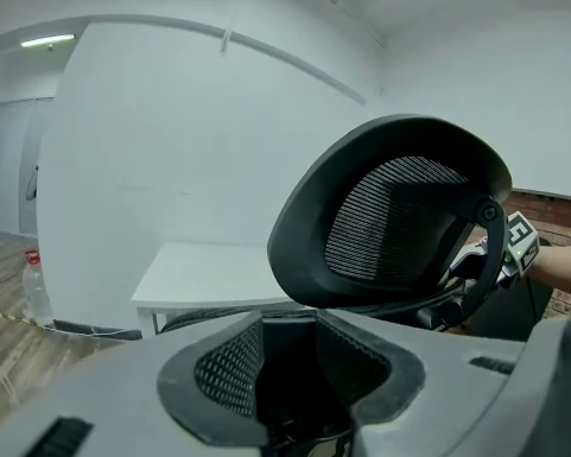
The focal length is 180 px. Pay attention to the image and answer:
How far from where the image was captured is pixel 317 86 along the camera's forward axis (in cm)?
116.0

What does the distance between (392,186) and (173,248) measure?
3.436 feet

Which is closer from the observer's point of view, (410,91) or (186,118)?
(186,118)

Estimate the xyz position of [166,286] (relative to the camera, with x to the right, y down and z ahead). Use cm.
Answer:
(-40.9, 20.1, 54.1)

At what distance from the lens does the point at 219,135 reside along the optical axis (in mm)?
980

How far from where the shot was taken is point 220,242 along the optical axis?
3.694 ft

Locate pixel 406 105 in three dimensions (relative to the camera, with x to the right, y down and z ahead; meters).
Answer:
(1.053, -1.080, 1.190)

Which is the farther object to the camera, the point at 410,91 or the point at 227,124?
the point at 410,91

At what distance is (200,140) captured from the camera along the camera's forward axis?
941mm

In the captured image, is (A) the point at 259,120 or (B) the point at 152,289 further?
(A) the point at 259,120

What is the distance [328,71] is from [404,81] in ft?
2.479

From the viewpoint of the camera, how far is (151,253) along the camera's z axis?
0.951m

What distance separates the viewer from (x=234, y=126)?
100.4cm

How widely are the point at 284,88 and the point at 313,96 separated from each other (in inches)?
9.82

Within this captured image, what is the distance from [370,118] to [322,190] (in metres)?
1.824

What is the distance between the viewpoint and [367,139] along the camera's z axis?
0.114 metres

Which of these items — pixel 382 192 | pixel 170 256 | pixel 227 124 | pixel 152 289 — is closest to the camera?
pixel 382 192

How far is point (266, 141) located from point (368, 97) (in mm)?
1131

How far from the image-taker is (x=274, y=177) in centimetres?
118.8

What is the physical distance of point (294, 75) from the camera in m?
1.070

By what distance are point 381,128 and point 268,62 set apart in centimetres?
140.0

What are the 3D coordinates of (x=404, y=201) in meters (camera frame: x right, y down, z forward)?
(0.101, -0.023, 0.135)

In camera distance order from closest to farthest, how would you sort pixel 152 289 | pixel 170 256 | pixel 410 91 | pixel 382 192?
pixel 382 192 → pixel 152 289 → pixel 170 256 → pixel 410 91
